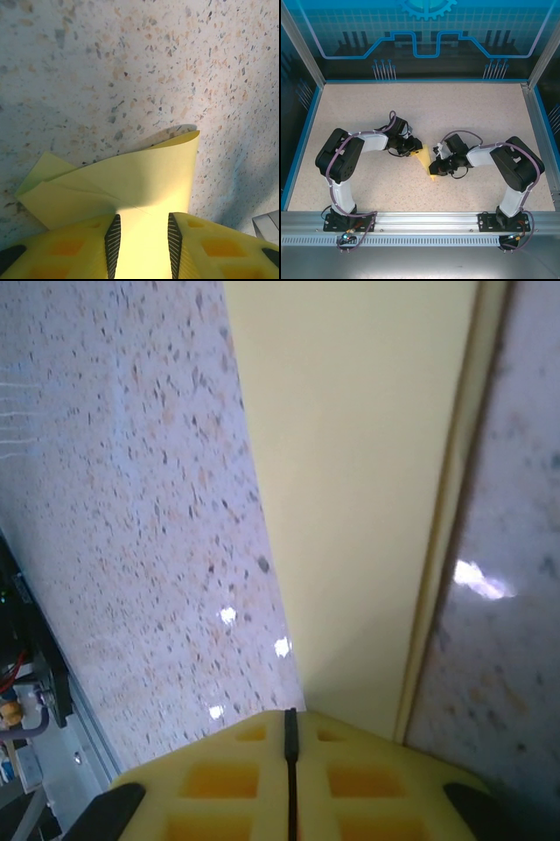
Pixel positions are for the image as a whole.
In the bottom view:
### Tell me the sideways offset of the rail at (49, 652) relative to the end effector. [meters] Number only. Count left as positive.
0.175

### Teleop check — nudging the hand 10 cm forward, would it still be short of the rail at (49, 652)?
Yes

